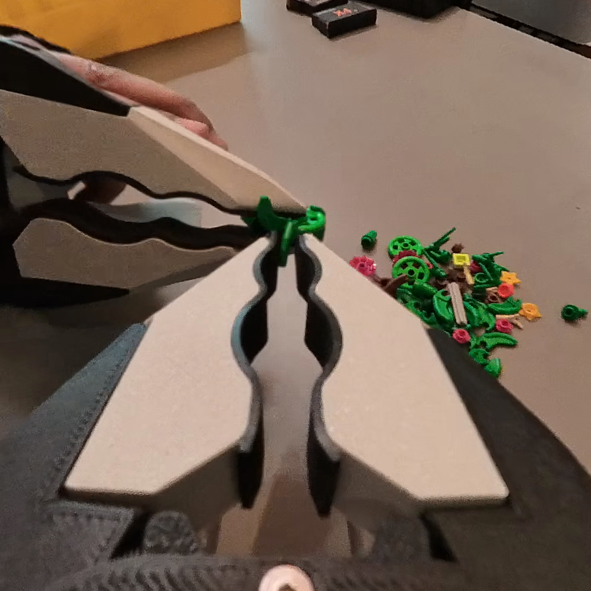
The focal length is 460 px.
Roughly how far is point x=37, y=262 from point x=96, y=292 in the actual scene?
22 mm.
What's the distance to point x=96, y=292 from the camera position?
166 mm.
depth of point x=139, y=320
239 mm.
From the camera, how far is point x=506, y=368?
212 mm.
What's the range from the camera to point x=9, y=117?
140 mm.
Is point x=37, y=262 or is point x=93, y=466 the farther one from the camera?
Point x=37, y=262.
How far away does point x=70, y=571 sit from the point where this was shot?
56 mm.
